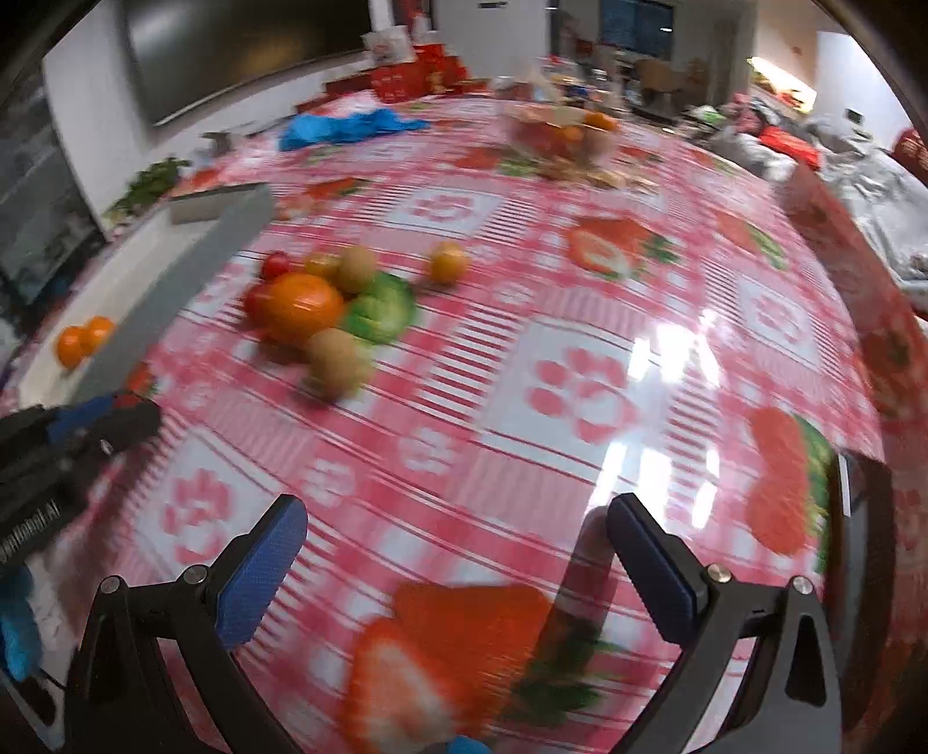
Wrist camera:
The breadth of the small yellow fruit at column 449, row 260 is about 1.9 centimetres.
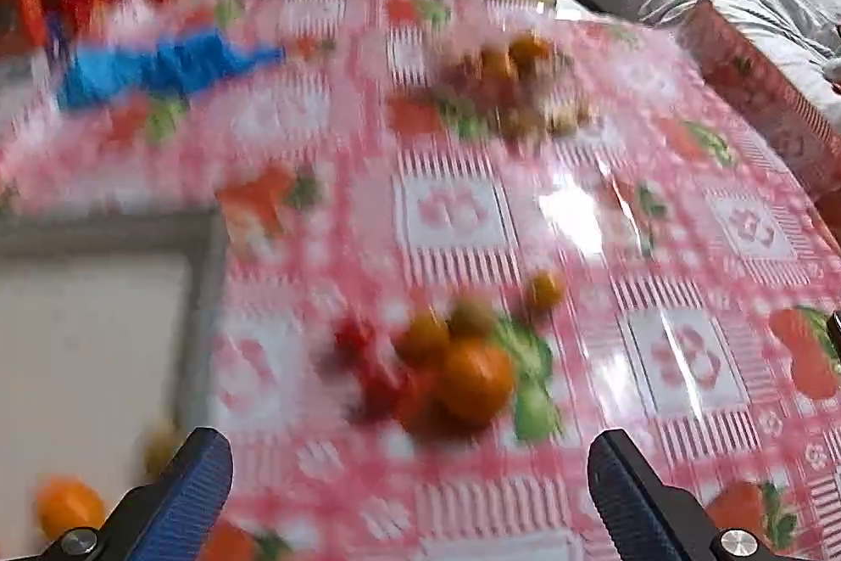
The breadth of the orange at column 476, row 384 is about 3.5 centimetres.
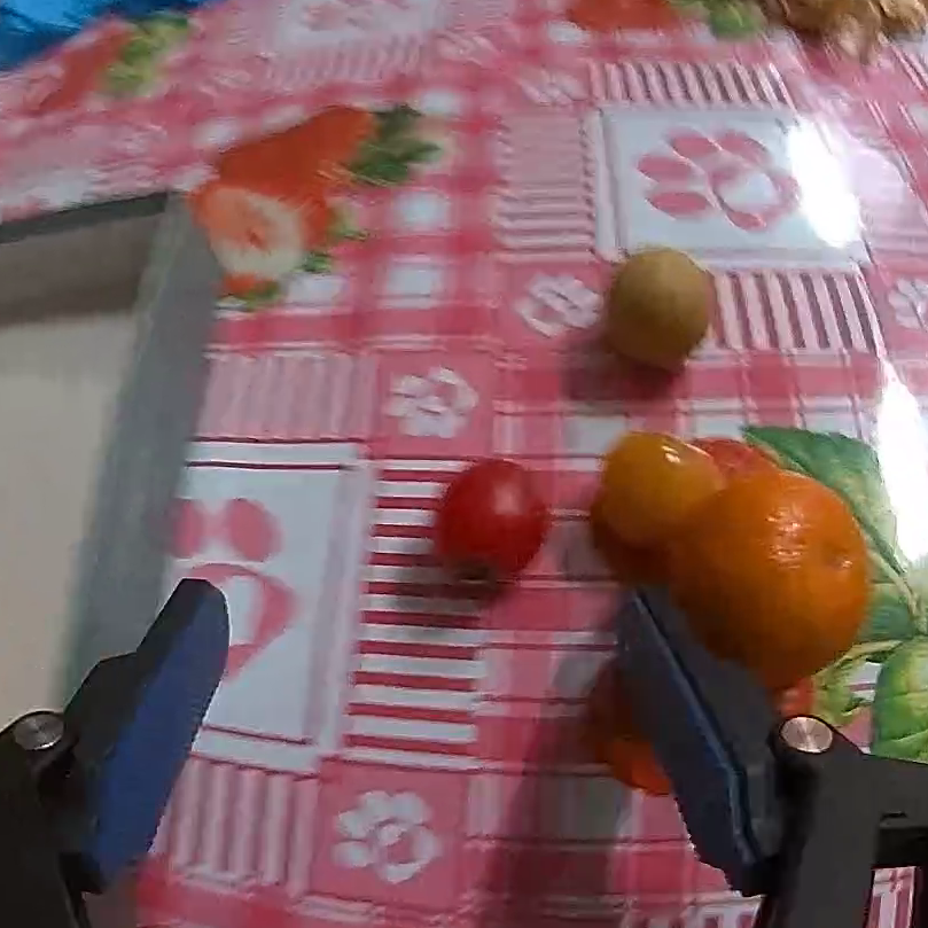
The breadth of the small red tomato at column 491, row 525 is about 2.1 centimetres.
